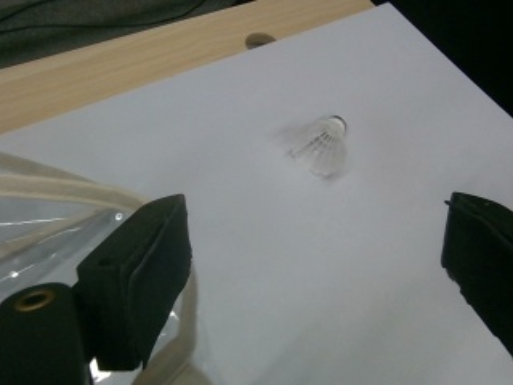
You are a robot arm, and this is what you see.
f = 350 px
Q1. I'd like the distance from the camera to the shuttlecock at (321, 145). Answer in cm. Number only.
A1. 41.4

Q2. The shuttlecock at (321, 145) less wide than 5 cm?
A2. no

